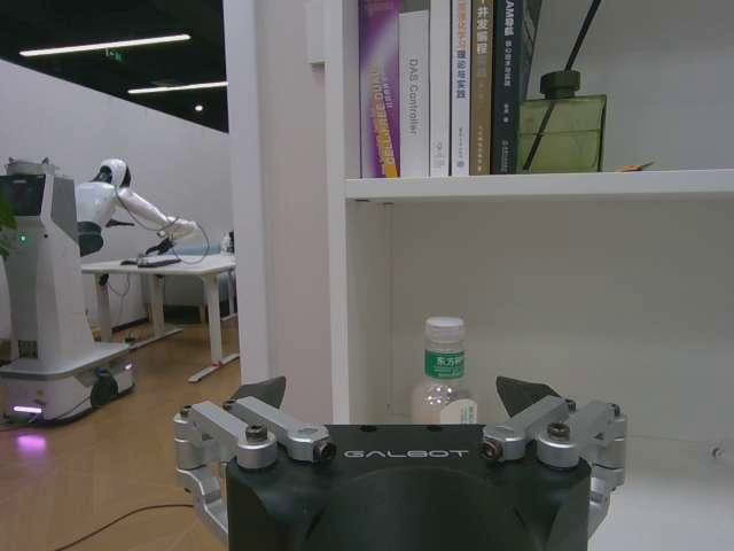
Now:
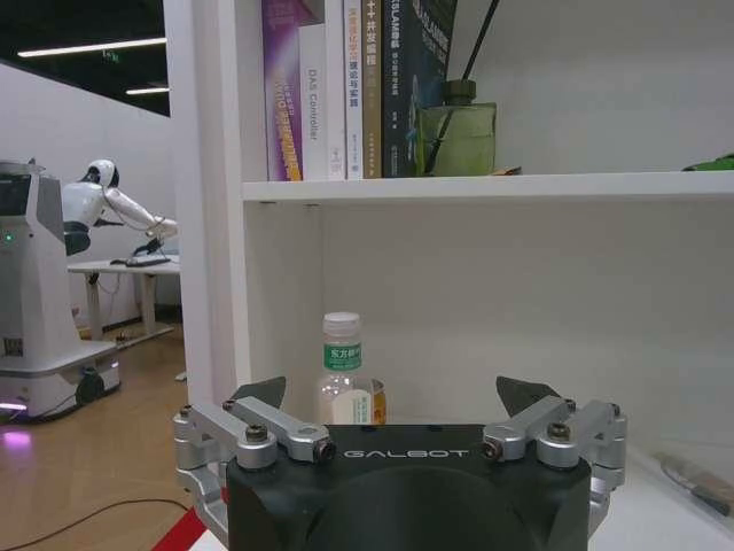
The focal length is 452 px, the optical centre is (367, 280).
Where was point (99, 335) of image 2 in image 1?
[108, 337]
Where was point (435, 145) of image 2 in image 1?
[535, 139]
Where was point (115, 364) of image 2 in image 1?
[128, 366]
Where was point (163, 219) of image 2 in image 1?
[176, 219]
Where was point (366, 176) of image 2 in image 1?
[472, 172]
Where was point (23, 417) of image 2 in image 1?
[39, 420]
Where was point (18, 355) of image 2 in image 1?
[33, 357]
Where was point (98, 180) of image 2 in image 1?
[110, 180]
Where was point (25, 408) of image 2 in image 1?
[41, 411]
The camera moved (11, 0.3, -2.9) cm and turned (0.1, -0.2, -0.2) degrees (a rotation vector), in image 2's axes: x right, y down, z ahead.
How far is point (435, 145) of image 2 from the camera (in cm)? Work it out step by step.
Match in image 1: (535, 139)
Lens distortion: small
Without the rotation = (535, 139) rotated by (-0.1, 0.2, 0.2) degrees = (537, 140)
Shift in x = 537 - 435 = 102 px
Pixels from centre = 537 - 367 = 170 px
Depth = (focal length * move right - pixels from centre * move ahead) / shift = (452 * 11 - 170 * (-2.9)) / 102 = (4972 - (-493)) / 102 = 5465 / 102 = 53.6 cm
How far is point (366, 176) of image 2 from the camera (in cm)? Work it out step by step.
Match in image 1: (472, 172)
Lens distortion: small
Without the rotation = (472, 172) rotated by (-0.1, 0.2, 0.2) degrees = (474, 173)
Shift in x = 474 - 366 = 108 px
Pixels from centre = 474 - 367 = 107 px
Depth = (focal length * move right - pixels from centre * move ahead) / shift = (452 * 11 - 107 * (-2.9)) / 108 = (4972 - (-310.3)) / 108 = 5282.3 / 108 = 48.9 cm
